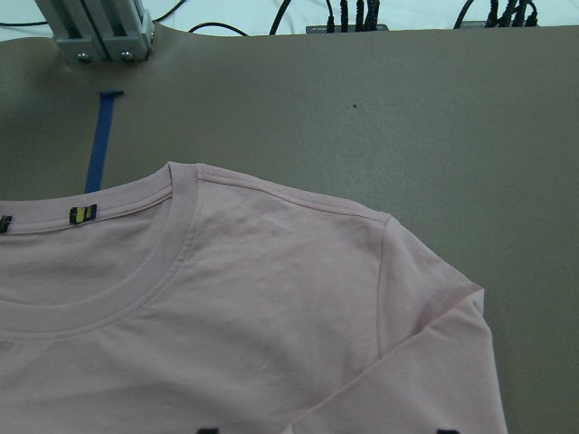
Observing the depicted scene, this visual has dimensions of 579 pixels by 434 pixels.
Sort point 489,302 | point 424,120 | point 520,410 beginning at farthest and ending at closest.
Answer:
point 424,120 > point 489,302 > point 520,410

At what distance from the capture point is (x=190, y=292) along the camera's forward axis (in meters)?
0.253

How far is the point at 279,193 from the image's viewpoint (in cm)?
28.4

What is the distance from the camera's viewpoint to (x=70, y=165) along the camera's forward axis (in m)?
0.291

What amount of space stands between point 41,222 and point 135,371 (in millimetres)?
118

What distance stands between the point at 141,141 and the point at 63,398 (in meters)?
0.171

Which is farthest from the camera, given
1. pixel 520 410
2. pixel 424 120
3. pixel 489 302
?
pixel 424 120

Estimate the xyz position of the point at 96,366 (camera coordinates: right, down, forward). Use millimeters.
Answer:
(-109, 85, 234)

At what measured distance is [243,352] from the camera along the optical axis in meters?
0.239

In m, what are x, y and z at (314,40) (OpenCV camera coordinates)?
(0.020, -0.147, 0.350)

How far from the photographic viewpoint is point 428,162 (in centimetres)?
29.9

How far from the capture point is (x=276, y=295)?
25.4cm

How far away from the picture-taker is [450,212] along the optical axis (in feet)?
0.922

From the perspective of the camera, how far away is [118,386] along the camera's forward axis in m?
0.230

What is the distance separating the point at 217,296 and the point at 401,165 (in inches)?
6.10

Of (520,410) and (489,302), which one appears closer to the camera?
(520,410)

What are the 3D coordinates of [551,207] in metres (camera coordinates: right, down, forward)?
(0.177, -0.006, 0.284)

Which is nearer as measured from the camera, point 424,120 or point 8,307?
point 8,307

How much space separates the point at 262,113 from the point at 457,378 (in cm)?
21.9

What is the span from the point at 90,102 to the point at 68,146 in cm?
4.1

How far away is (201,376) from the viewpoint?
0.763 ft

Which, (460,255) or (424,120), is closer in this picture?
(460,255)

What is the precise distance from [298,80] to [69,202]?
0.620 ft
